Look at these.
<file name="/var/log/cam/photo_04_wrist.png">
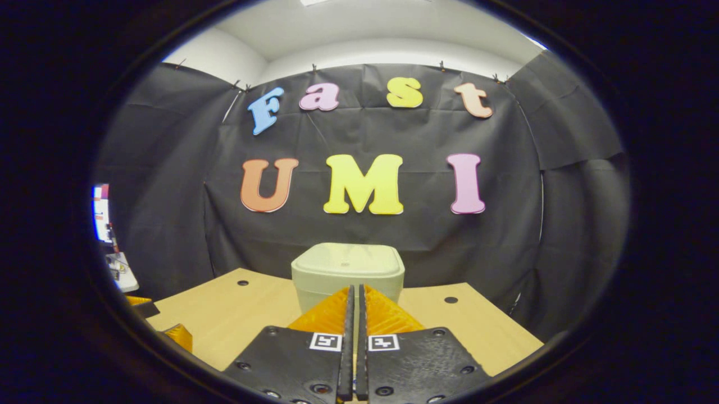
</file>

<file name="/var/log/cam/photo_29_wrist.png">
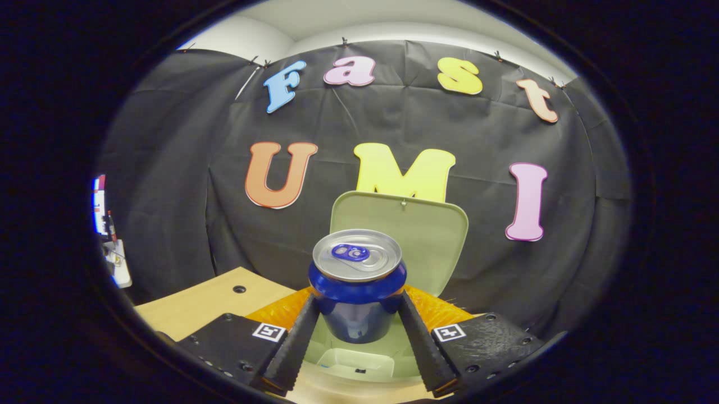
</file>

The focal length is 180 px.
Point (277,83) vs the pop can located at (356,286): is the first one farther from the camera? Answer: Yep.
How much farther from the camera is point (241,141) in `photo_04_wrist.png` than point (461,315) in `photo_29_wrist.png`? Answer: 73.0 centimeters.
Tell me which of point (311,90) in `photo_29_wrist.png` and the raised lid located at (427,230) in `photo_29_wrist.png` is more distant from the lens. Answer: Point (311,90) in `photo_29_wrist.png`.
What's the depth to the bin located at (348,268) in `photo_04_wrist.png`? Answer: Around 28.9 centimeters.
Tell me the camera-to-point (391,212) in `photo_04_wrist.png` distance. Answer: Around 78.0 centimeters.
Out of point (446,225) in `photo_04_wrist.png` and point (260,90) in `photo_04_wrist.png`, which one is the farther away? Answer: Point (260,90) in `photo_04_wrist.png`.
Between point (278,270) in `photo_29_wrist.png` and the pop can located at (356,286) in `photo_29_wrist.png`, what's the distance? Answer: Around 70.4 centimeters.
